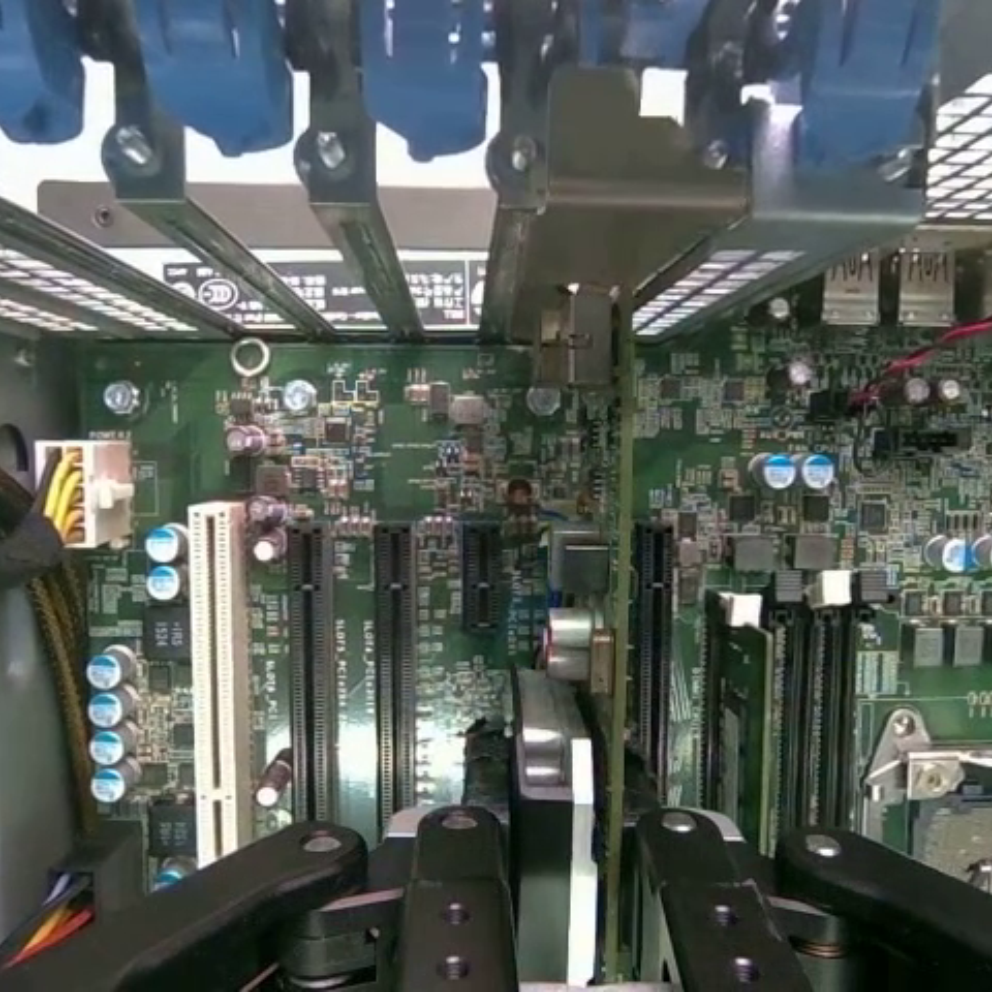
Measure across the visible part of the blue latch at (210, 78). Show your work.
Actual span: about 1.3 cm
Edge pixels: (147, 78), (290, 78)
Span in the image = 290 - 147 = 143 px
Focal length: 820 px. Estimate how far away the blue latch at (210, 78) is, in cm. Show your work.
Depth = focal length * actual span / span in the image = 820 * 1.3 / 143 = 7.5 cm
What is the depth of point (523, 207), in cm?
9.2
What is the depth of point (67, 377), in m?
0.191
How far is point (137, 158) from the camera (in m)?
0.084
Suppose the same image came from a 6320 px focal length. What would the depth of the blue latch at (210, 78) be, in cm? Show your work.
Depth = focal length * actual span / span in the image = 6320 * 1.3 / 143 = 57.5 cm
